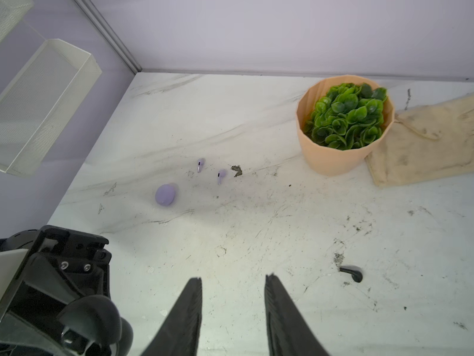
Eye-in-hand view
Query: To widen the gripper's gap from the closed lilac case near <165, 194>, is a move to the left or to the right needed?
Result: right
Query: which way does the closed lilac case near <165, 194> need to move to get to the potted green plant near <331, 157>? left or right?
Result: right
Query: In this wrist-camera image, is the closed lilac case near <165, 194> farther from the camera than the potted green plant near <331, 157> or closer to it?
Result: farther
